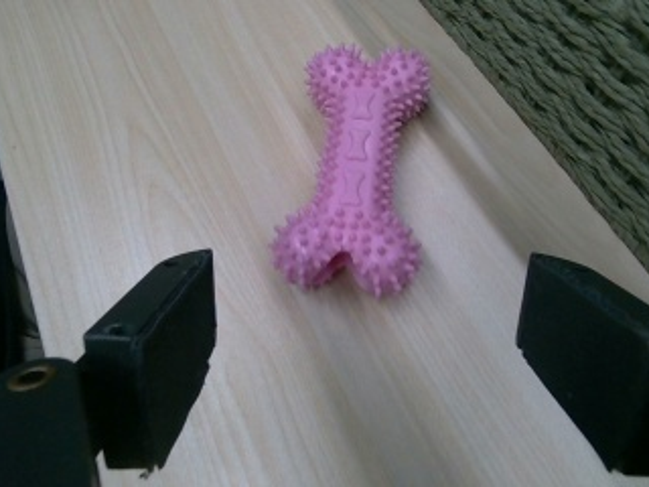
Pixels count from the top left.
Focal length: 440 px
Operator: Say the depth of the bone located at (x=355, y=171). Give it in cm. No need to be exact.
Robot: Close to 18cm.
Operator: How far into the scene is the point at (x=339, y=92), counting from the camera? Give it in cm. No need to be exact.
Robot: Estimated at 19cm.
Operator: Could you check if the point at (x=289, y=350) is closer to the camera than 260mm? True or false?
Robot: true
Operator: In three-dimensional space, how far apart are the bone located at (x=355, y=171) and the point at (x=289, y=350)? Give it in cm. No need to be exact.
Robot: About 8cm apart.
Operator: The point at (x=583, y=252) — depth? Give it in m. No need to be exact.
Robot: It's 0.19m away.
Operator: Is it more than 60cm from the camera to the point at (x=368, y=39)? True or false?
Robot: false
